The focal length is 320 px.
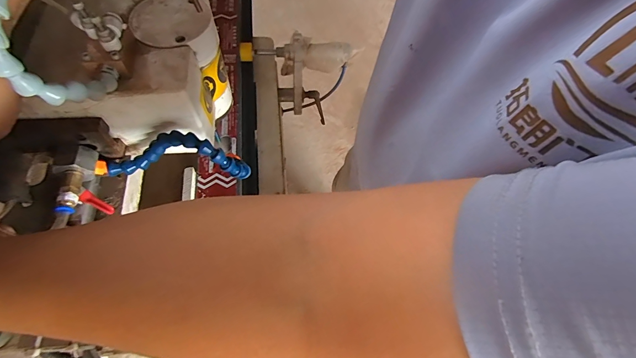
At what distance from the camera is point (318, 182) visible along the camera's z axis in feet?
4.877

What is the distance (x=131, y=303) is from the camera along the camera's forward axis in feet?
0.463

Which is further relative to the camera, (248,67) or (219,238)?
(248,67)

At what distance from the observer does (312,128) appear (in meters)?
1.572

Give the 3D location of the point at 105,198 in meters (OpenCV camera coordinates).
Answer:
(-0.261, 0.023, 0.390)

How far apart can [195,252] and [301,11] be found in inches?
86.49

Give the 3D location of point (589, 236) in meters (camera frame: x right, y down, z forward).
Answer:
(0.070, 0.015, 0.082)

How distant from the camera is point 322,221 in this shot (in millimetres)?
154

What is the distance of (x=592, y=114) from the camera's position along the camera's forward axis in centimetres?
11.5

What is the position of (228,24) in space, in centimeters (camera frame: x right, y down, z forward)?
(-20.6, -35.6, 72.9)

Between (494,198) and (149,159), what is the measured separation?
32.0 cm

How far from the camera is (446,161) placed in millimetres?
189

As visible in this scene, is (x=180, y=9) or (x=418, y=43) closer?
(x=418, y=43)

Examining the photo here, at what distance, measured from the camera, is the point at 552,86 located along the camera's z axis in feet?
0.403

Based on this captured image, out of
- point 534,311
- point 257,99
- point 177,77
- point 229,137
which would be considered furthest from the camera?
point 257,99

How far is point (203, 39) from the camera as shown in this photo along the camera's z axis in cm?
31.1

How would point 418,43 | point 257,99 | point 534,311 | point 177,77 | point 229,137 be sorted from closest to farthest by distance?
1. point 534,311
2. point 418,43
3. point 177,77
4. point 229,137
5. point 257,99

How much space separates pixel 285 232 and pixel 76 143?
0.852 ft

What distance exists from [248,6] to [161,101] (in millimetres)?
630

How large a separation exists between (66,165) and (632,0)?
1.263 ft

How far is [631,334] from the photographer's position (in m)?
0.072

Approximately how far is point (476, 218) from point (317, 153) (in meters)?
1.449
